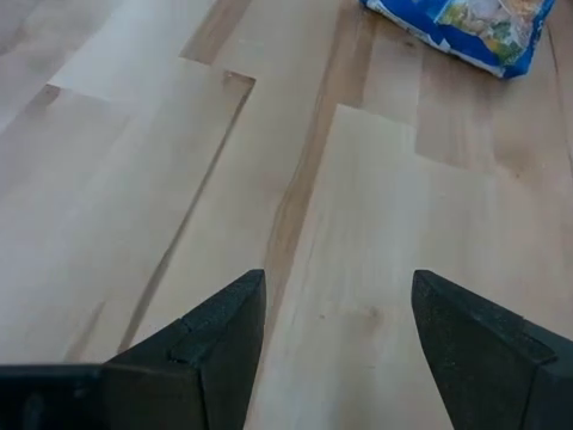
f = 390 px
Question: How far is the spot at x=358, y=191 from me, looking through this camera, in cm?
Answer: About 17.3 cm from the camera.

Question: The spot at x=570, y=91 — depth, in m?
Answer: Roughly 0.239 m.

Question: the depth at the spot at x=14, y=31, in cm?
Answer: 19.8 cm.

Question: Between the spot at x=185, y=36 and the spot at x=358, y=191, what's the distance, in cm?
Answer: It's about 13.1 cm.

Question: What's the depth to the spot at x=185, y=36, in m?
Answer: Close to 0.215 m.

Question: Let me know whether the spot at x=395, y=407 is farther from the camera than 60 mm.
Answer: yes

